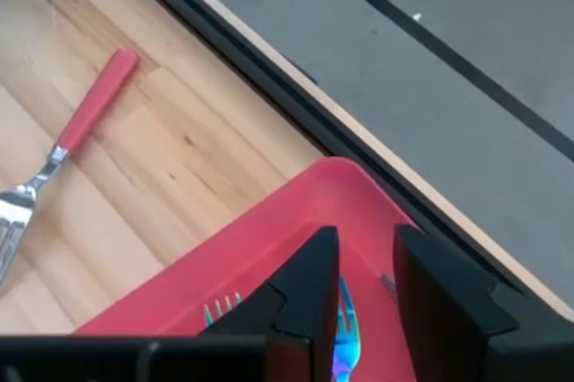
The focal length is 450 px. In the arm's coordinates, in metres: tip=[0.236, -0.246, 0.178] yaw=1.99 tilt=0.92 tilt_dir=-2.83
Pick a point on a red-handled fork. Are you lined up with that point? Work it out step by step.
Red-handled fork: at (3, 222)
Spot straight below the gripper: (302, 359)
Gap right in the picture ≈ -0.175 m
Gap up in the picture ≈ 0.063 m
Picture right, in the arm's axes = (cos(yaw), sin(yaw)) = (cos(1.99), sin(1.99)) = (-0.407, 0.913)
Picture up, in the arm's axes = (-sin(yaw), cos(yaw)) = (-0.913, -0.407)
Move = gap right * picture right + gap up * picture up = -0.175 * (-0.407, 0.913) + 0.063 * (-0.913, -0.407) = (0.014, -0.185) m
Target = tip + move = (0.236, -0.246) + (0.014, -0.185) = (0.250, -0.431) m
Length of the move = sqrt(0.014^2 + (-0.185)^2) = 0.186 m
Lined up (within 0.02 m)? 0.186 >= 0.02, so no
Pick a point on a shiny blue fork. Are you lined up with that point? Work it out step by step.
Shiny blue fork: at (348, 345)
Spot straight below the gripper: (302, 359)
Gap right in the picture ≈ 0.024 m
Gap up in the picture ≈ 0.005 m
Picture right, in the arm's axes = (cos(yaw), sin(yaw)) = (cos(1.99), sin(1.99)) = (-0.407, 0.913)
Picture up, in the arm's axes = (-sin(yaw), cos(yaw)) = (-0.913, -0.407)
Move = gap right * picture right + gap up * picture up = 0.024 * (-0.407, 0.913) + 0.005 * (-0.913, -0.407) = (-0.014, 0.020) m
Target = tip + move = (0.236, -0.246) + (-0.014, 0.020) = (0.222, -0.226) m
Length of the move = sqrt((-0.014)^2 + 0.020^2) = 0.024 m
Lined up (within 0.02 m)? 0.024 >= 0.02, so no
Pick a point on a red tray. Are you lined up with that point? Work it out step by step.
Red tray: at (333, 195)
Spot straight below the gripper: (302, 359)
Gap right in the picture ≈ 0.012 m
Gap up in the picture ≈ 0.092 m
Picture right, in the arm's axes = (cos(yaw), sin(yaw)) = (cos(1.99), sin(1.99)) = (-0.407, 0.913)
Picture up, in the arm's axes = (-sin(yaw), cos(yaw)) = (-0.913, -0.407)
Move = gap right * picture right + gap up * picture up = 0.012 * (-0.407, 0.913) + 0.092 * (-0.913, -0.407) = (-0.089, -0.026) m
Target = tip + move = (0.236, -0.246) + (-0.089, -0.026) = (0.147, -0.272) m
Length of the move = sqrt((-0.089)^2 + (-0.026)^2) = 0.093 m
Lined up (within 0.02 m)? 0.093 >= 0.02, so no
